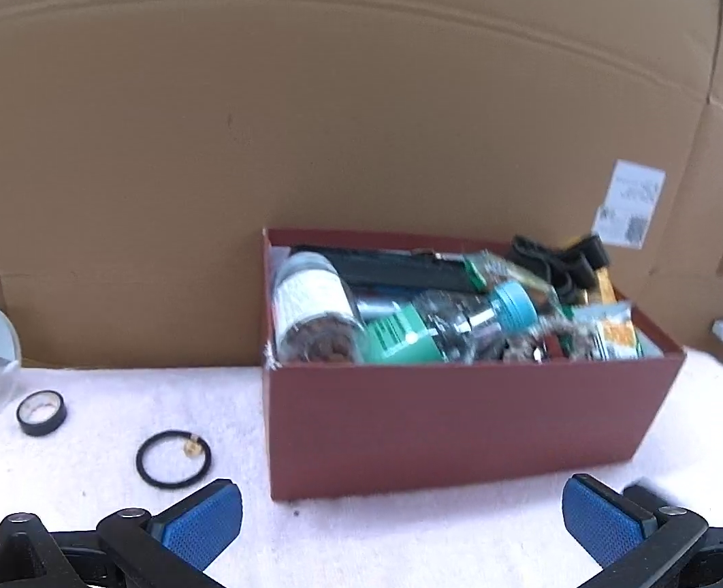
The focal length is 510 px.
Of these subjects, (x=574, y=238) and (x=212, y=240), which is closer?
(x=212, y=240)

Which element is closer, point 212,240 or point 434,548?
point 434,548

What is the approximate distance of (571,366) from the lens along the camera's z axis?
0.277 meters

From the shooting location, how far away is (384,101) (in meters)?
0.365

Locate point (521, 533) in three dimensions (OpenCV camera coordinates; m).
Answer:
(0.099, 0.148, 0.282)

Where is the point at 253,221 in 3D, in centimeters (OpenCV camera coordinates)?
(-8.4, -5.7, 38.8)

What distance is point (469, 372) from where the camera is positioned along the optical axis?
0.857ft

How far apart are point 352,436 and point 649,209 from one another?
401 mm

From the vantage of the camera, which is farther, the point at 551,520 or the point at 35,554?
the point at 551,520

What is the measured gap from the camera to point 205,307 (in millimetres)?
412

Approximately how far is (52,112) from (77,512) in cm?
27.6

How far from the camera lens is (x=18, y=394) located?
1.126 ft

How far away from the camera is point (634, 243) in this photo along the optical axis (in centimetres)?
48.7

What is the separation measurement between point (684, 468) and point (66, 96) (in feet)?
1.840

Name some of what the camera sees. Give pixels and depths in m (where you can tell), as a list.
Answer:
- black ring (173, 459)
- tall cardboard wall (350, 101): 0.360 m
- green-labelled bottle (439, 326): 0.271 m
- small tape roll (41, 411): 0.325 m
- dark red box (466, 415): 0.279 m
- jar (312, 313): 0.249 m

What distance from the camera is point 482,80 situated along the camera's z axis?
37.0 cm

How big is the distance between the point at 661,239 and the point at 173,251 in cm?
48.9

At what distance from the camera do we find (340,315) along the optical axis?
0.825 ft
